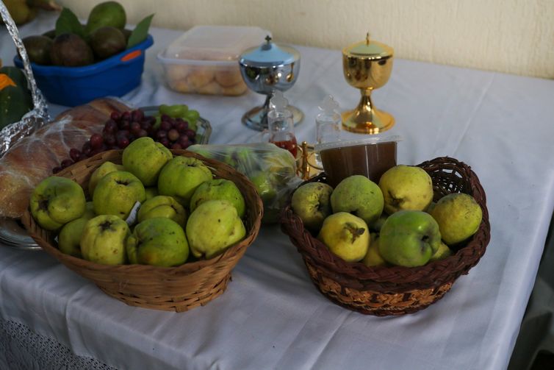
The Euclidean distance from the clear plastic container seen at column 209, row 59 to the plastic bag of greens seen at column 259, row 171 measures 0.52 m.
The Euclidean distance from the gold chalice seen at column 367, row 79 to the bunch of red grapes seen at column 133, row 132 measures 0.48 m.
The Euclidean distance from the pile of quinces seen at column 143, row 210 to the brown woven basket seen at column 158, row 278 measures 0.13 m.
The Euclidean distance from the spot at pixel column 181, row 74 to the spot at pixel column 477, row 98 measures 0.65 m.
The Euclidean distance from the spot at pixel column 383, row 6 to the spot at pixel column 70, row 232 measures 1.08 m.
